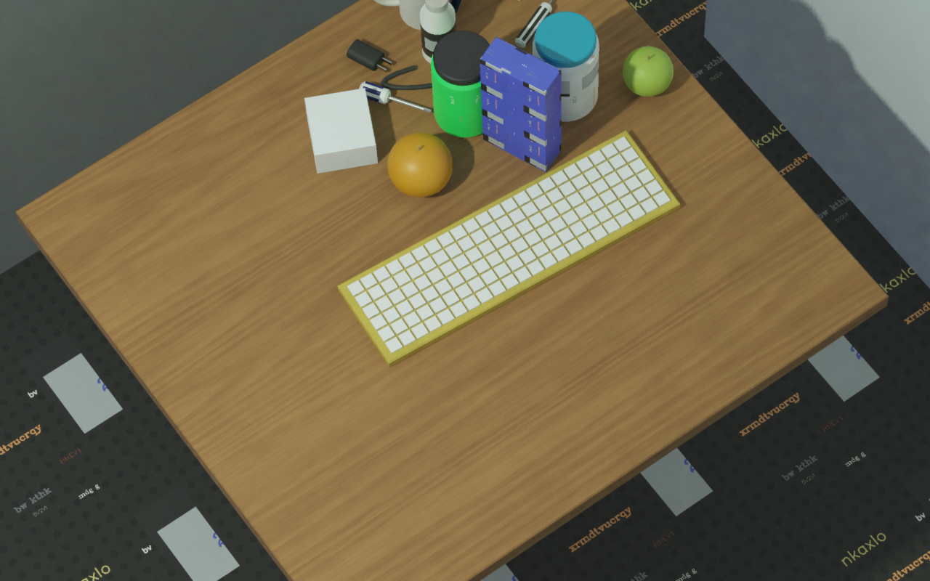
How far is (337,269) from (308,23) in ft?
2.93

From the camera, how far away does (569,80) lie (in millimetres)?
4208

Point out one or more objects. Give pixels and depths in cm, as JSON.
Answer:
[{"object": "screwdriver", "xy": [533, 25], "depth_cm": 435.6}, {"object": "bottle", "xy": [435, 24], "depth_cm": 426.7}]

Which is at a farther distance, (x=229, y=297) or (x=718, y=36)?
(x=718, y=36)

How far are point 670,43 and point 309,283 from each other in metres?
1.17

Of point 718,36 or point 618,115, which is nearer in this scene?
point 618,115

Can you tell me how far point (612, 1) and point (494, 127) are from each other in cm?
27.4

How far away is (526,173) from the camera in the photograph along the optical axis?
14.018 feet

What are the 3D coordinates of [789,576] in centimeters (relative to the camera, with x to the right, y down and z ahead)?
(46.8, 41.2, 475.7)

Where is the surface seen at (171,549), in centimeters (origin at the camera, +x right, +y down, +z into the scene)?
(-42.8, 37.7, 480.1)

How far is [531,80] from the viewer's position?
410.3 cm

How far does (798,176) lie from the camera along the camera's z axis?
5.06 m

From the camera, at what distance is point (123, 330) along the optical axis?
164.63 inches

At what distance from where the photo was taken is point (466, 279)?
418.4 centimetres

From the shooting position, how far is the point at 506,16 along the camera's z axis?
4384 mm

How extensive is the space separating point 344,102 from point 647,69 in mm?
395

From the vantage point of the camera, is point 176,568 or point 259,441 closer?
point 259,441

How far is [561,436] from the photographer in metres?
4.10
